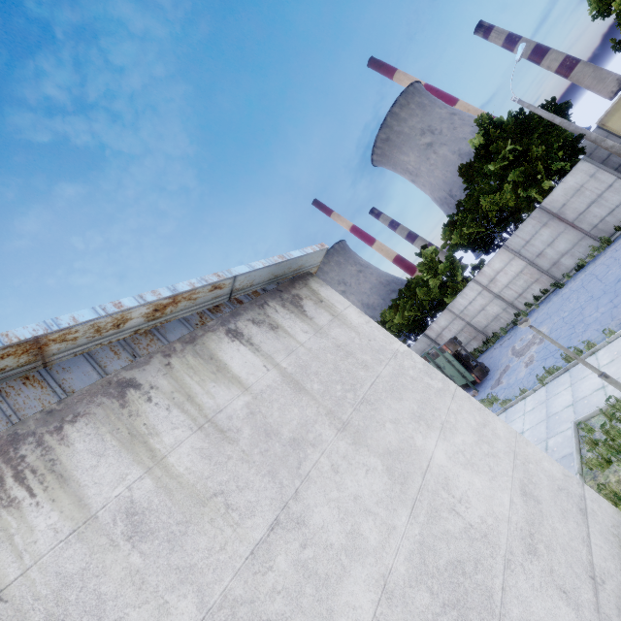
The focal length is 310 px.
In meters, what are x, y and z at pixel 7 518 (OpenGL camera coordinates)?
(-2.70, -1.86, -2.77)

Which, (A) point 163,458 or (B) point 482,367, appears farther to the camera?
(B) point 482,367

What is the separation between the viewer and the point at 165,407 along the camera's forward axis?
3.95 meters

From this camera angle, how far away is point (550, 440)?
9430mm

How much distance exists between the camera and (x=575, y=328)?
12859mm

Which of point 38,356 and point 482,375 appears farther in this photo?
point 482,375

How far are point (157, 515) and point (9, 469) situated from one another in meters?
1.48

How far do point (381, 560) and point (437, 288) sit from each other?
22.3 m

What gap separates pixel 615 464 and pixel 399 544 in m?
6.29

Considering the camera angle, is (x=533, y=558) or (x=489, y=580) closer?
(x=489, y=580)

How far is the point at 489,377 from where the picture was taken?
17.3m

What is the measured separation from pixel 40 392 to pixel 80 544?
1719 millimetres

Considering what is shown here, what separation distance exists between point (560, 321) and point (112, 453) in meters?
17.9

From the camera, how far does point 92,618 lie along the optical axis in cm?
255

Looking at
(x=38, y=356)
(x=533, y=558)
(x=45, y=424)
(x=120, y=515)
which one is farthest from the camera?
(x=533, y=558)

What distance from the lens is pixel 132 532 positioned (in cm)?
301

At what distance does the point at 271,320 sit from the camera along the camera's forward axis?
18.7 feet

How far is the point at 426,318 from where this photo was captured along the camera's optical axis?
89.7 ft

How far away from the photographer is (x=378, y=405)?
5.24 meters

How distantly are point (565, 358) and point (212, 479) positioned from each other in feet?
42.7

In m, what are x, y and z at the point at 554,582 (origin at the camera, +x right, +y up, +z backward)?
(3.28, -3.66, -4.18)

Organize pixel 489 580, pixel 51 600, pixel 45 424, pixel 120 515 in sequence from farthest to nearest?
1. pixel 489 580
2. pixel 45 424
3. pixel 120 515
4. pixel 51 600

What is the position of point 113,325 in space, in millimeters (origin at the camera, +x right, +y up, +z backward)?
(-2598, -198, -4086)
